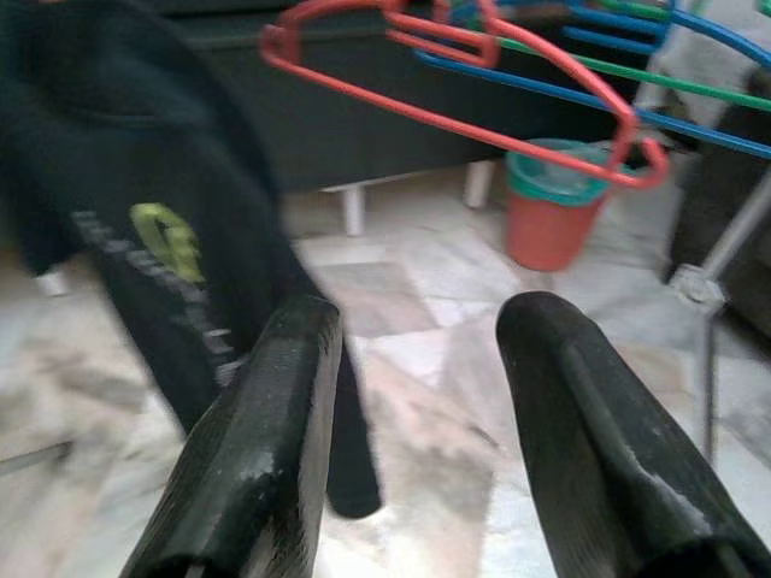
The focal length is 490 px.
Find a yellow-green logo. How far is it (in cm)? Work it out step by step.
Position in the image: (164, 231)
Edges: (136, 204), (199, 267)
Size in pixels = sqrt((199 - 136)**2 + (267 - 204)**2) = 89 px
True size ~ 5.9 cm
Depth = focal length * true size / size in pixels = 490 * 5.9 / 89 = 32.5 cm
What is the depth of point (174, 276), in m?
0.366
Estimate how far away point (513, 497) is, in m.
0.863
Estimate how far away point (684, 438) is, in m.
0.061
